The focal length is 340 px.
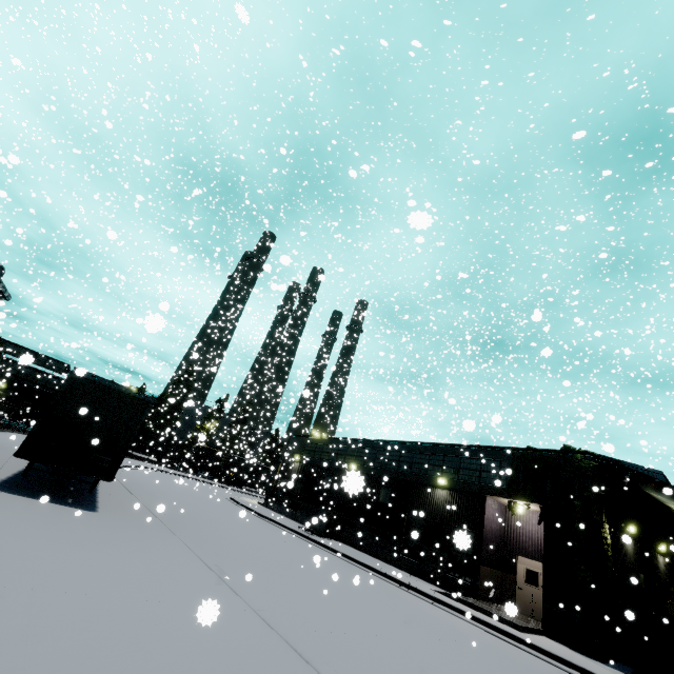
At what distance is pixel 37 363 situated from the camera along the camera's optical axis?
5581cm

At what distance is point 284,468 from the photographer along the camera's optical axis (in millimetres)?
37000

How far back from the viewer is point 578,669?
36.2 feet

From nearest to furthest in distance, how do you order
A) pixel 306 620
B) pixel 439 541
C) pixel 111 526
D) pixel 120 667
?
pixel 120 667 → pixel 306 620 → pixel 111 526 → pixel 439 541

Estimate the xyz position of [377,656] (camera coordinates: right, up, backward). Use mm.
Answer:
(869, -6850, -7223)

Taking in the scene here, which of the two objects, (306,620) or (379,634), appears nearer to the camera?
(306,620)

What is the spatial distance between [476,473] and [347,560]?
9.06 metres

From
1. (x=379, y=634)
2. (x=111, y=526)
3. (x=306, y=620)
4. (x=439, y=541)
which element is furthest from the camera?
(x=439, y=541)

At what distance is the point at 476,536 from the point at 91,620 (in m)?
19.0

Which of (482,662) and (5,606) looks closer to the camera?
(5,606)

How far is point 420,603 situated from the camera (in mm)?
14133

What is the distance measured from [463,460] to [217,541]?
49.3ft

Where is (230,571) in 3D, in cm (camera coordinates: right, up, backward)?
(-314, -688, -990)

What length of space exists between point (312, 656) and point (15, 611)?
4204 millimetres

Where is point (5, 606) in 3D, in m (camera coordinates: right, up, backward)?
(-4.15, -3.37, -4.23)

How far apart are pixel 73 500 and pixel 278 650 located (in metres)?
9.46

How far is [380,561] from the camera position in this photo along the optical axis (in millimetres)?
21625

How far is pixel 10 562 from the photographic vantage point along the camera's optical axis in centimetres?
539

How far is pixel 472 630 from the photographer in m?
12.5

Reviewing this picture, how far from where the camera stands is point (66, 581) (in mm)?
5387

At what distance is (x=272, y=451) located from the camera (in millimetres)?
79812

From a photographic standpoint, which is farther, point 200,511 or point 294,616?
point 200,511

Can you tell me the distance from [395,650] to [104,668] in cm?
686
